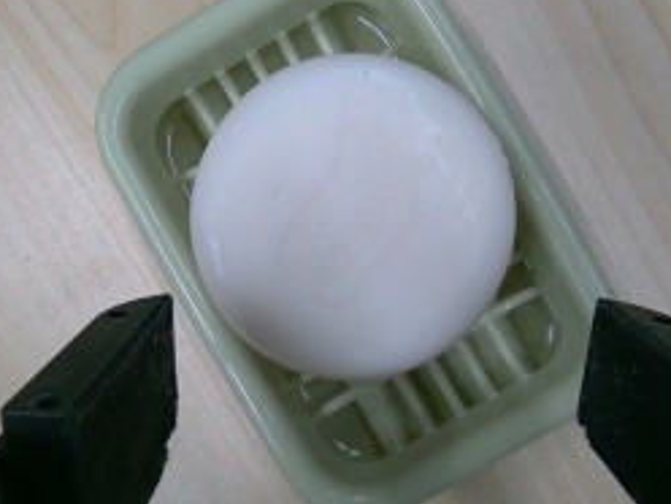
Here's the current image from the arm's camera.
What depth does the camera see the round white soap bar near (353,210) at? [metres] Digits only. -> 0.11
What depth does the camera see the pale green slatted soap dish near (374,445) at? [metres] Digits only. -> 0.16
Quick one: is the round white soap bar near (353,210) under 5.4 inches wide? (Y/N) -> Y
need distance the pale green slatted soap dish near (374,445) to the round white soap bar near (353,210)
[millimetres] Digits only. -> 72
